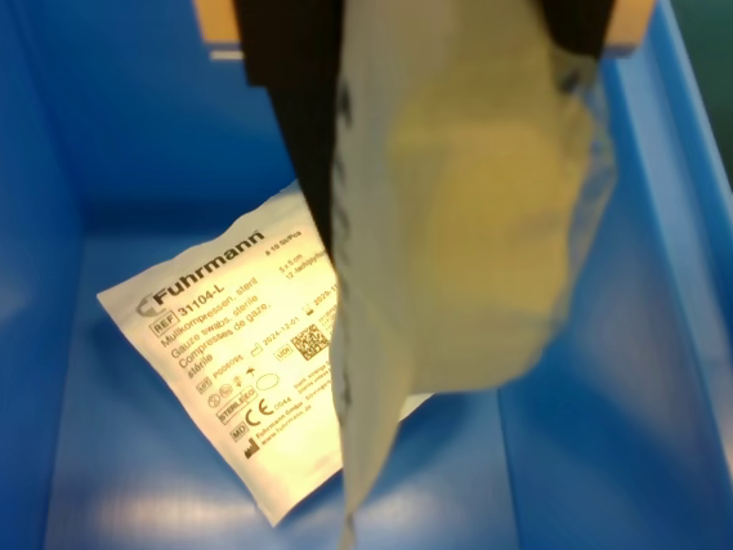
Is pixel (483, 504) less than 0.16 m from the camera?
No.
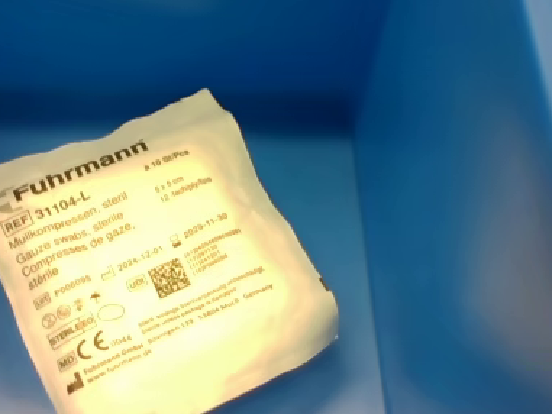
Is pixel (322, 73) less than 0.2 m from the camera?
No.
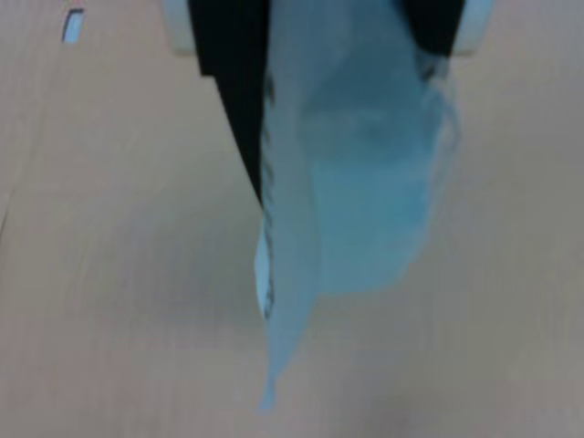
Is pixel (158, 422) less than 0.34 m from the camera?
Yes.
